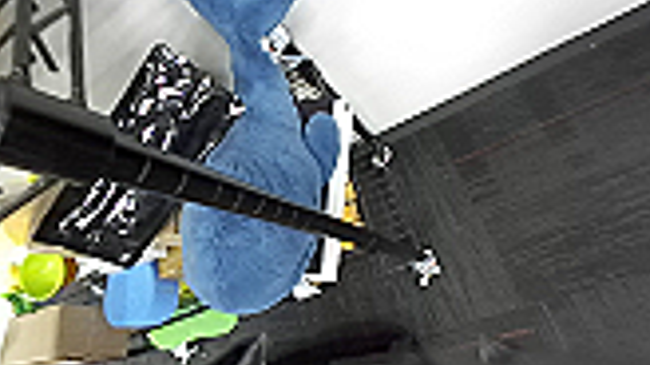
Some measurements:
1. is point (192, 132) further away than 200 millimetres from cam
A) No B) Yes
B
2. From the viewpoint of this shot, is point (200, 196) under 400 millimetres away?
A) Yes B) No
A
3. If I'm looking through this camera, how far away is point (636, 29)?
A) 2447 millimetres B) 1444 millimetres C) 4145 millimetres D) 853 millimetres
D
